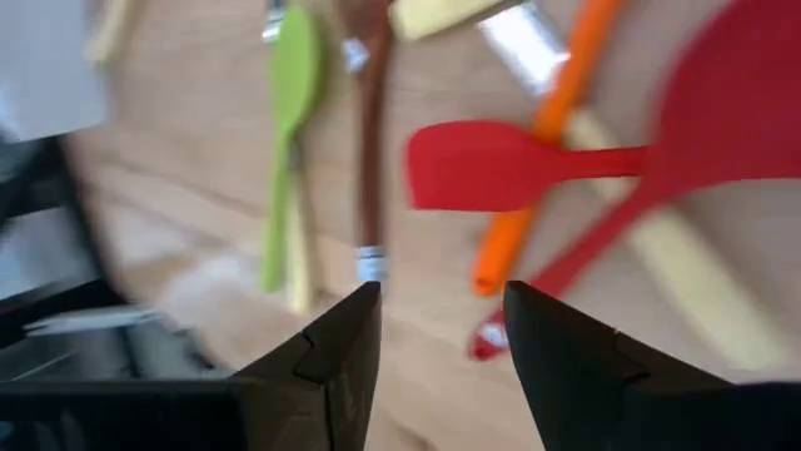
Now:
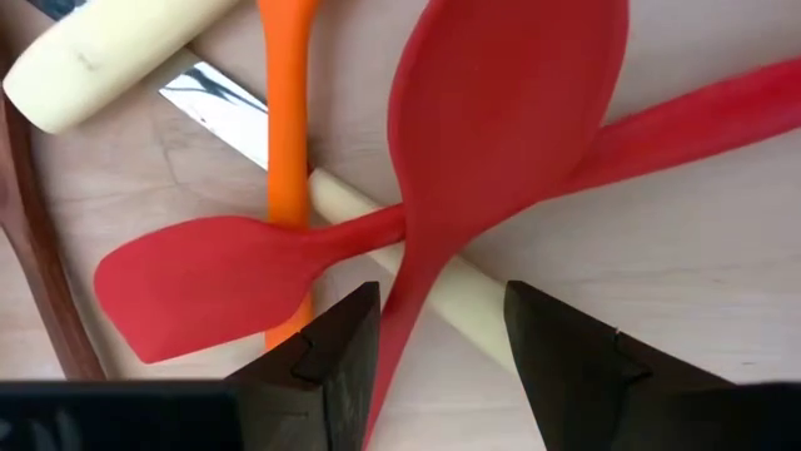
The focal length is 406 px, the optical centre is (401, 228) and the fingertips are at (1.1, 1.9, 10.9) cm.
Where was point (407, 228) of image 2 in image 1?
[642, 168]
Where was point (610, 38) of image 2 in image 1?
out of view
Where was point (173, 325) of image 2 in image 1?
[439, 189]
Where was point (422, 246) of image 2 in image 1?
[643, 185]
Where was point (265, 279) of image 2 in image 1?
[514, 175]
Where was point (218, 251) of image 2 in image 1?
[489, 146]
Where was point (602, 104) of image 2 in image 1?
out of view
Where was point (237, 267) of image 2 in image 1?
[497, 161]
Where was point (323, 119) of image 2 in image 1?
[602, 64]
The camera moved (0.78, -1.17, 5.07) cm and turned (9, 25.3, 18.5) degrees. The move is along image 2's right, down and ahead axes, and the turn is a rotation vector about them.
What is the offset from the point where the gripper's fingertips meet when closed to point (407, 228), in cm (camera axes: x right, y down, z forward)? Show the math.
Match in image 1: (642, 168)
Lens distortion: small, but the parallax is too slight for a reliable depth
Depth by eye ≈ 11.0 cm
Right of the camera = (x − centre x) × depth ÷ focal length = (407 − 401) × 11.0 ÷ 406 = 0.2 cm
Down from the camera = (y − centre y) × depth ÷ focal length = (228 − 228) × 11.0 ÷ 406 = 0.0 cm
From the fingertips = (right, down, depth) − fingertips = (0.2, 0.0, 11.0) − (1.1, 1.9, 10.9) = (-0.9, -1.9, 0.1) cm
Between the fingers? maybe
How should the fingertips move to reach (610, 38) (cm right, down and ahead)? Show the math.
Match in image 1: out of view, so can't triangulate
Depth by eye ≈ 9.0 cm
Right of the camera = (x − centre x) × depth ÷ focal length = (610 − 401) × 9.0 ÷ 406 = 4.6 cm
Down from the camera = (y − centre y) × depth ÷ focal length = (38 − 228) × 9.0 ÷ 406 = -4.2 cm
From the fingertips = (right, down, depth) − fingertips = (4.6, -4.2, 9.0) − (1.1, 1.9, 10.9) = (3.5, -6.1, -1.9) cm
Between the fingers? no
